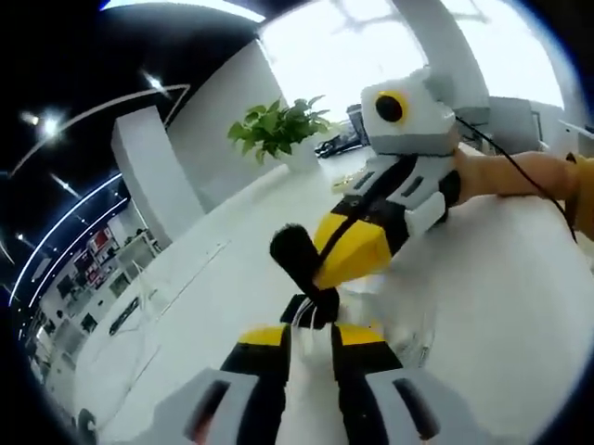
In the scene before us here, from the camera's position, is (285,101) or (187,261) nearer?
(187,261)

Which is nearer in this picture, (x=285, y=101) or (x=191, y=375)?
(x=191, y=375)

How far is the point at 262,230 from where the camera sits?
1.236 ft

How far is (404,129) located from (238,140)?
0.72m

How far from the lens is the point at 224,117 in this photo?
85.08 inches

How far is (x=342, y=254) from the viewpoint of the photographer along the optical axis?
0.358ft

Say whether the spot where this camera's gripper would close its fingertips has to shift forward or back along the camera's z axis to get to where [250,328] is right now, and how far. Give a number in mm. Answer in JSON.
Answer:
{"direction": "forward", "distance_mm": 42}

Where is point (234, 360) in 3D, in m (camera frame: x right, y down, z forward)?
(-0.029, 0.050, 0.063)

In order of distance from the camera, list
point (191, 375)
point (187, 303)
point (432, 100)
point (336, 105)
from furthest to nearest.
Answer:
point (336, 105) > point (187, 303) > point (191, 375) > point (432, 100)

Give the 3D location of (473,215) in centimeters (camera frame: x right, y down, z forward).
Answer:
(19.4, -2.2, 16.6)

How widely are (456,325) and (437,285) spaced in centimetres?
4.1

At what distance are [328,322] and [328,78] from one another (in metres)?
2.30

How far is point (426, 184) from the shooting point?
0.11 metres

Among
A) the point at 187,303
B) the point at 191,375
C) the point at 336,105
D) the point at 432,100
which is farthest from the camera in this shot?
the point at 336,105

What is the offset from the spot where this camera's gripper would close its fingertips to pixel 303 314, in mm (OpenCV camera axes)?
(0, 19, 36)

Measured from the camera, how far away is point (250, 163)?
2452 mm

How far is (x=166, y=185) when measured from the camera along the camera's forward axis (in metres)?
1.98

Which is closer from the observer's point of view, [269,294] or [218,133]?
[269,294]

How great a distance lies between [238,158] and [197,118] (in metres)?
1.02

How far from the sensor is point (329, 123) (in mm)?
774

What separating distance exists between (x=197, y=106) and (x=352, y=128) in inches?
108.09

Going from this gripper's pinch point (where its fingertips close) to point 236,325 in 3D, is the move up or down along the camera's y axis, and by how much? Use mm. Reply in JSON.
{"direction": "down", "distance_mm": 43}

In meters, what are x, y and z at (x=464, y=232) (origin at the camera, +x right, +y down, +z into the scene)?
(0.164, -0.002, 0.156)

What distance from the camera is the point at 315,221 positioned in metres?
0.32

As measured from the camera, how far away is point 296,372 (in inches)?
4.51

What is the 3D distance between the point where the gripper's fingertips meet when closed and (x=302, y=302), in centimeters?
5.1

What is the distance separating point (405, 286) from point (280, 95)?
2.41 meters
